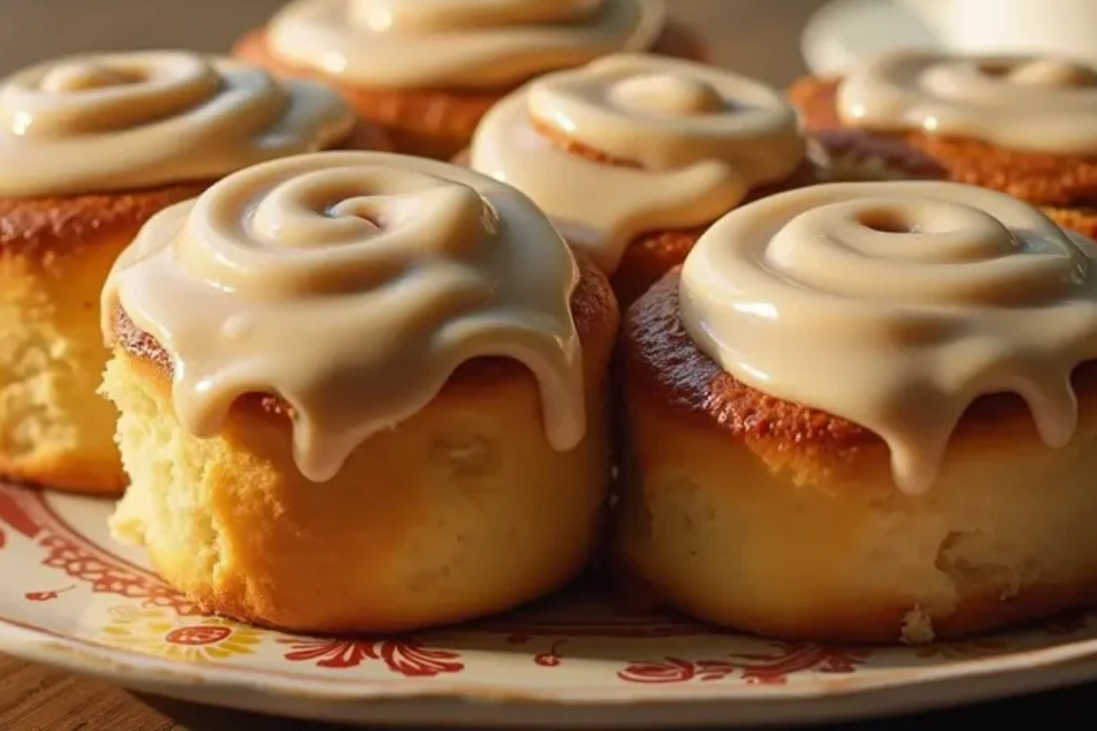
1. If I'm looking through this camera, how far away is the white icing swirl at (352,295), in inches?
16.2 inches
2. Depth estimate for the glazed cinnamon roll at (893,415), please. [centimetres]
40.0 centimetres
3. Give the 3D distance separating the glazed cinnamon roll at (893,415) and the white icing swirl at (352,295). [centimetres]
7.4 centimetres
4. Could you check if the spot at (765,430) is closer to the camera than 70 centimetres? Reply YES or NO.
YES
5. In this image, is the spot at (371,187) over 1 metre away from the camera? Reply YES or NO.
NO
